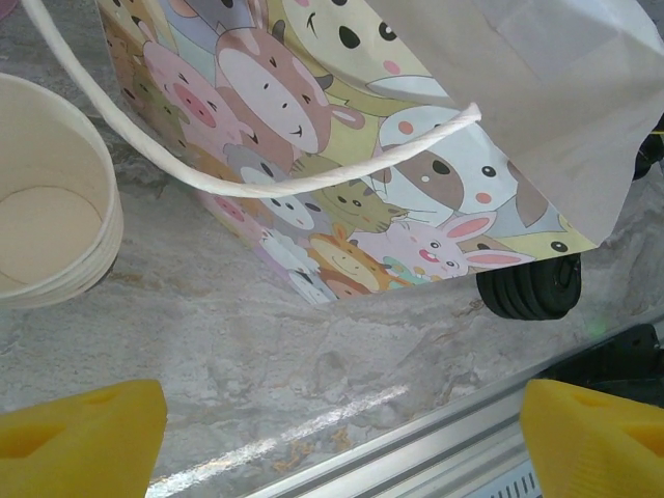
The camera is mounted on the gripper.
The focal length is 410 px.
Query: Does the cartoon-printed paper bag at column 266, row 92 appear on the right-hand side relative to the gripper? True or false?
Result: false
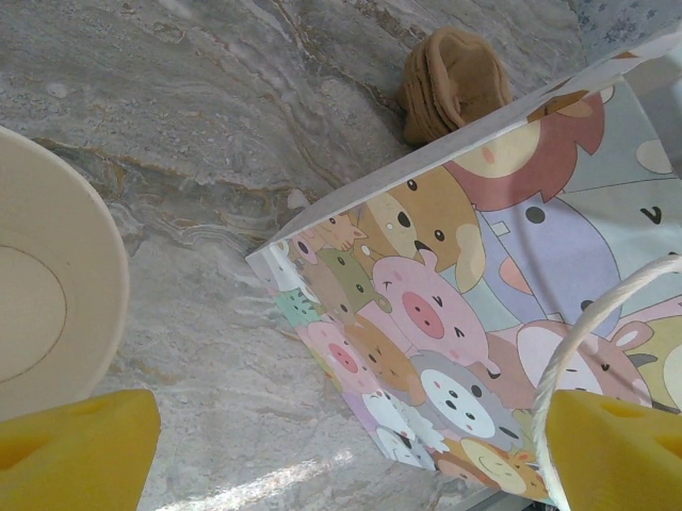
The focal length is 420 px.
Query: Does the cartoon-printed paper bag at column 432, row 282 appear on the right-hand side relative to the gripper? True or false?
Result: true
